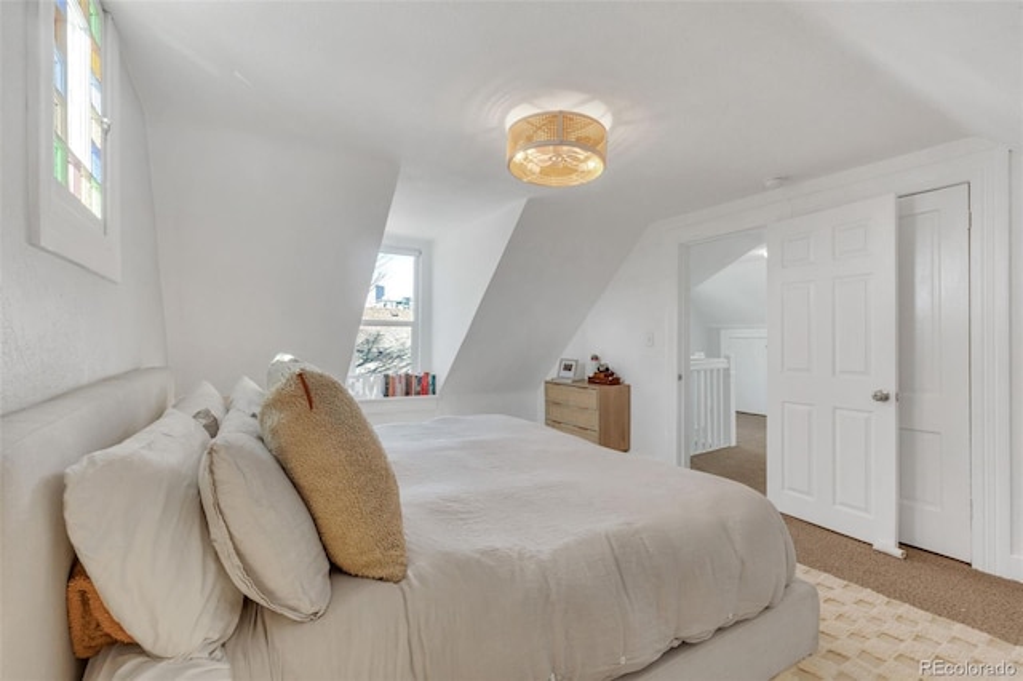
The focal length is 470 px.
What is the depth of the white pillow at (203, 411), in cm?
169.0
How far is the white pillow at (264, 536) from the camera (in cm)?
88.5
